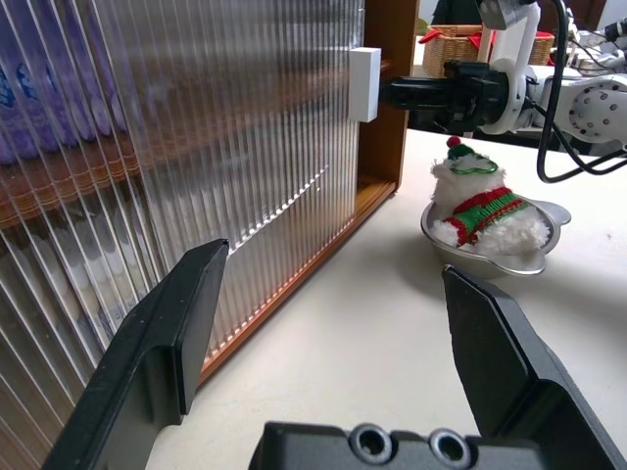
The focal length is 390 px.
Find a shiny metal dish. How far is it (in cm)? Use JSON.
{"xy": [495, 266], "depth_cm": 32.3}
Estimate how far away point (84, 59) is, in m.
0.14
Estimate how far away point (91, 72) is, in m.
0.15
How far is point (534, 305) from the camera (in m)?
0.33
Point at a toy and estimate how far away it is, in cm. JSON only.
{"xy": [486, 220], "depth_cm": 33.6}
